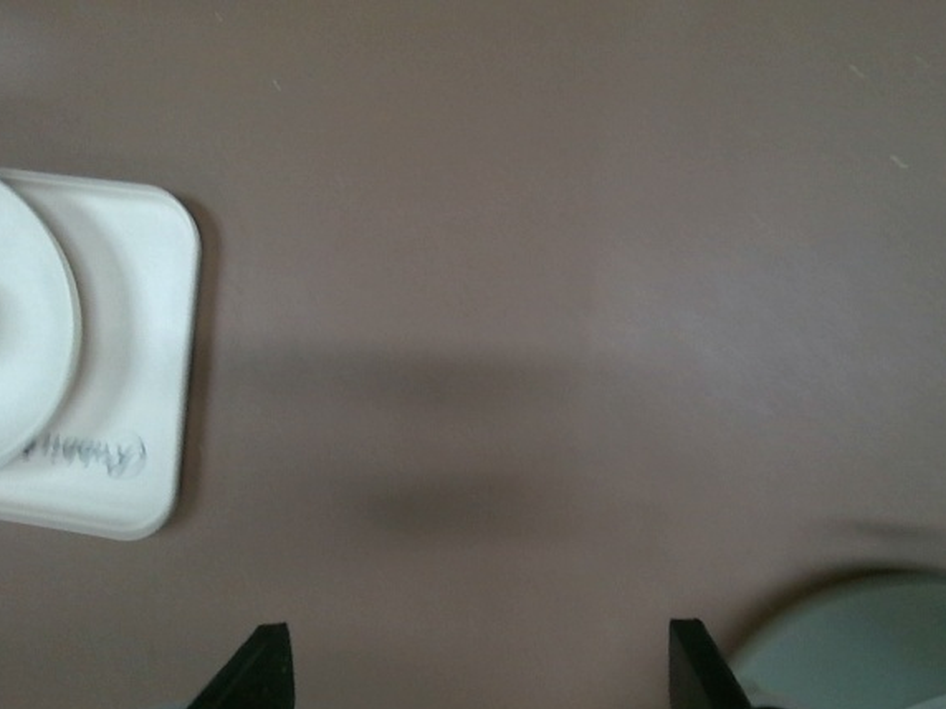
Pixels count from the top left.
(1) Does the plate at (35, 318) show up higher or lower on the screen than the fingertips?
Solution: Higher
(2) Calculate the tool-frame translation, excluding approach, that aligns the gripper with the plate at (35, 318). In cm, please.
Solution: Left: 30.6 cm; up: 8.3 cm
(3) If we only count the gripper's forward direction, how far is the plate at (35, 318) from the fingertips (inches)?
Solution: 10.4 in
